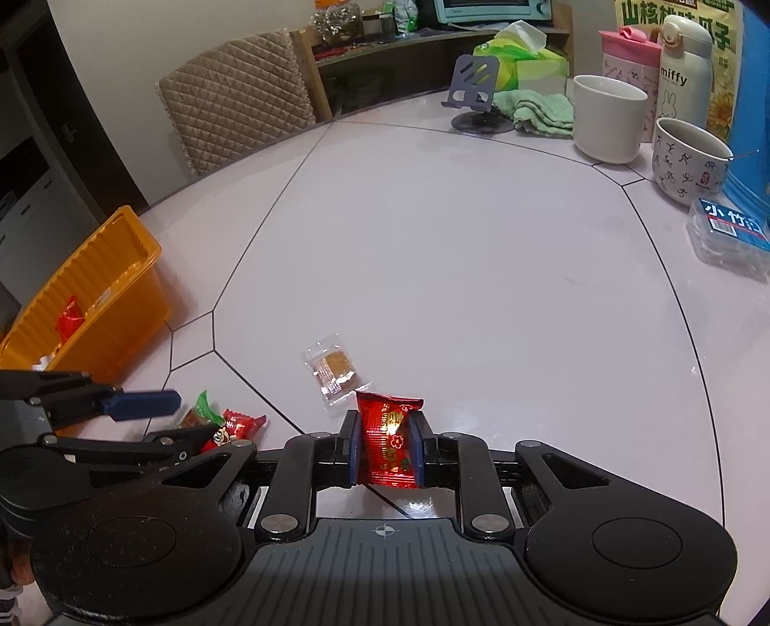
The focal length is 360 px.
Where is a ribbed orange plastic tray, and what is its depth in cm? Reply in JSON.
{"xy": [116, 259], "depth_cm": 35.3}
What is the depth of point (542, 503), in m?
0.065
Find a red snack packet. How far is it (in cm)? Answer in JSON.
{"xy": [386, 463], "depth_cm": 13.6}
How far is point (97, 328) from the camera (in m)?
0.225
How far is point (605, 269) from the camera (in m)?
0.225
